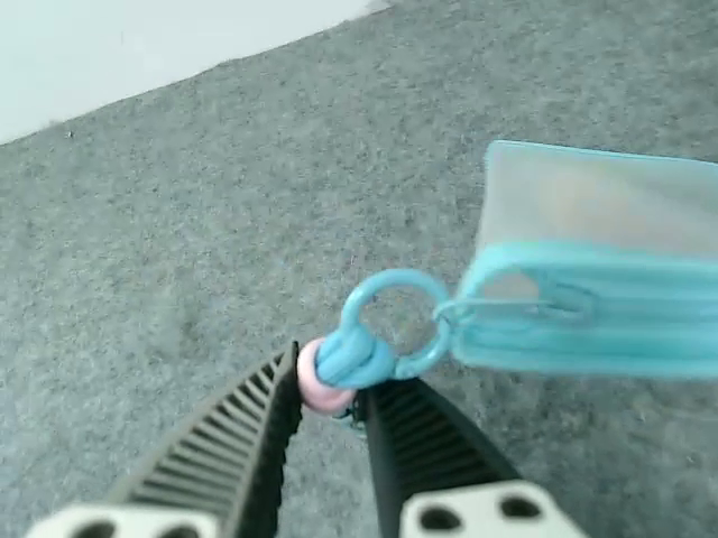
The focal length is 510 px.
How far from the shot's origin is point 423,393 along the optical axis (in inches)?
4.24

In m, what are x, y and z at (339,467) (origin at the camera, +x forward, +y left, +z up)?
(0.235, 0.008, -0.092)

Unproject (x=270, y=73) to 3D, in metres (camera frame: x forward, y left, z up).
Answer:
(0.428, 0.072, 0.165)

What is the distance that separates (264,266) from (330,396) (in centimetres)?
21.0

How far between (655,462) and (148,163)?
0.381m

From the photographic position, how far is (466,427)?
9.6 cm

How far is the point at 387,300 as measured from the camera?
276 mm

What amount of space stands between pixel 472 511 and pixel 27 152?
51.0 cm

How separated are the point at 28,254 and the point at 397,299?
286 millimetres

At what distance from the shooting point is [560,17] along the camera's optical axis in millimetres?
374

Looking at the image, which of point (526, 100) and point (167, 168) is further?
point (167, 168)

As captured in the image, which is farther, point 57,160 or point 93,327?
point 57,160

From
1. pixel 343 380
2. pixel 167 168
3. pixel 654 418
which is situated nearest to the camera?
pixel 343 380

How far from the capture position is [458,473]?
3.29 inches

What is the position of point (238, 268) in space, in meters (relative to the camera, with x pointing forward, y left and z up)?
(0.318, 0.074, 0.000)

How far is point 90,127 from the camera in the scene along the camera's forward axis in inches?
17.77

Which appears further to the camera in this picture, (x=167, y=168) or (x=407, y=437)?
(x=167, y=168)

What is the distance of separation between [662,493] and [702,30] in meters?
0.297

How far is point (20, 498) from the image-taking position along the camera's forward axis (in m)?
0.269

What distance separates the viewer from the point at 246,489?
0.080m

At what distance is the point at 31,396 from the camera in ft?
0.998

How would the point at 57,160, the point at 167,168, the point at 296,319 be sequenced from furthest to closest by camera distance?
the point at 57,160, the point at 167,168, the point at 296,319

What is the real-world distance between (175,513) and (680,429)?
21.1cm
